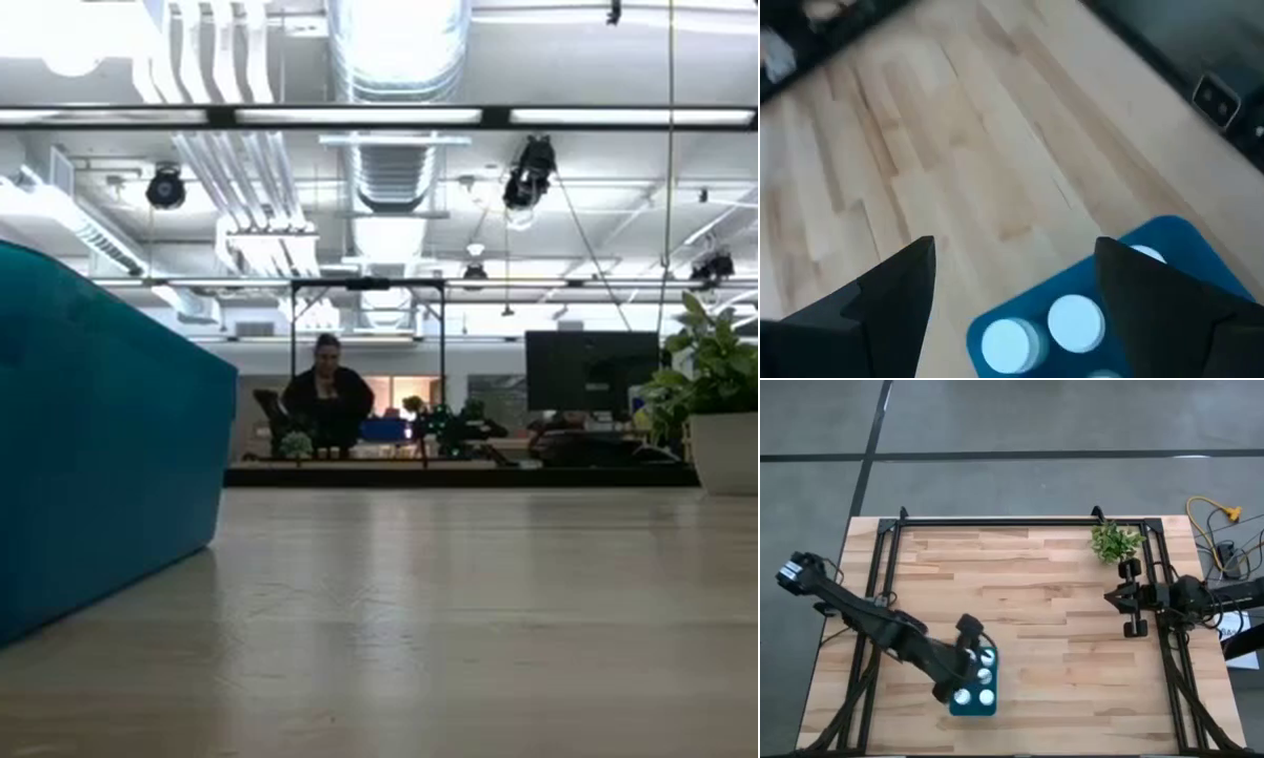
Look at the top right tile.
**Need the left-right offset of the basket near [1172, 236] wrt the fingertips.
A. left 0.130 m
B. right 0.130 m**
B.

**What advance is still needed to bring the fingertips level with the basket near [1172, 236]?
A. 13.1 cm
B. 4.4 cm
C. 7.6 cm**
A.

